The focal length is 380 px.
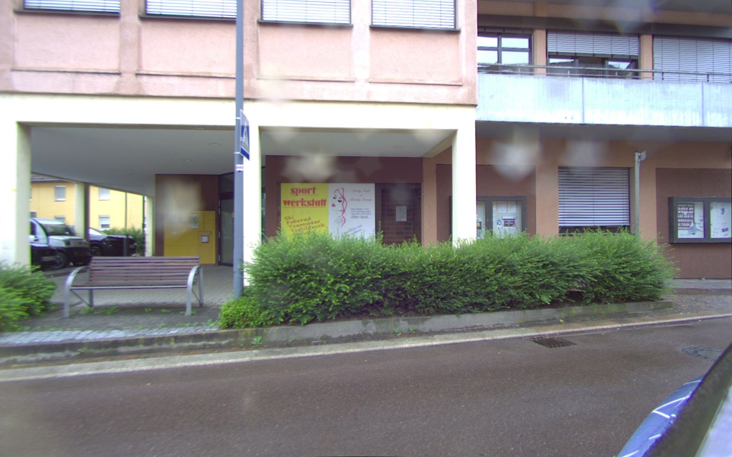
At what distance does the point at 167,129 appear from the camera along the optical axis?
712cm

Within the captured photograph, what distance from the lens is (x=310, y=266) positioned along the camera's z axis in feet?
17.0

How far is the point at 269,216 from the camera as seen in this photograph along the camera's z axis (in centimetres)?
935

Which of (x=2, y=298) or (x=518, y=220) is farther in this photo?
(x=518, y=220)

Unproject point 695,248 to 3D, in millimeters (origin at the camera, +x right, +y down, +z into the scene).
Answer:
(9176, 637, 10368)

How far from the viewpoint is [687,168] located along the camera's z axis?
34.1 feet

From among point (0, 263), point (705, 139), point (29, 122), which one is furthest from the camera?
point (705, 139)

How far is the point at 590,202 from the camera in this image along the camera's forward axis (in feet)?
33.7

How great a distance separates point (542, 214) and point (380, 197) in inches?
170

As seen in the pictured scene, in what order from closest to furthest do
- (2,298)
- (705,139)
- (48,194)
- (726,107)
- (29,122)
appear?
(2,298), (29,122), (726,107), (705,139), (48,194)

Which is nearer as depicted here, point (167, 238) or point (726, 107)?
point (726, 107)

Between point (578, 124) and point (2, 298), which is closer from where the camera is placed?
point (2, 298)

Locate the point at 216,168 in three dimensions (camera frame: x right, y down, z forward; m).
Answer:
(-4.39, -1.64, 11.47)

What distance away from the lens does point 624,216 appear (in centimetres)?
1031

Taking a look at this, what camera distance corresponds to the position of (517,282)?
5926 millimetres

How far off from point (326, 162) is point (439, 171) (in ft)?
9.52

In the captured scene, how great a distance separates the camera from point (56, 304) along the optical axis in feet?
20.7

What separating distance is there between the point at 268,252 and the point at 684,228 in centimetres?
1142

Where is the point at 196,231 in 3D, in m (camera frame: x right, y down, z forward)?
(-5.39, 0.22, 12.39)

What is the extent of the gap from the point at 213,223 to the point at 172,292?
5226 mm

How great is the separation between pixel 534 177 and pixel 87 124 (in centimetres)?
995

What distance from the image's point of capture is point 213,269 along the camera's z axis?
438 inches

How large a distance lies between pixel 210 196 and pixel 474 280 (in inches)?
375
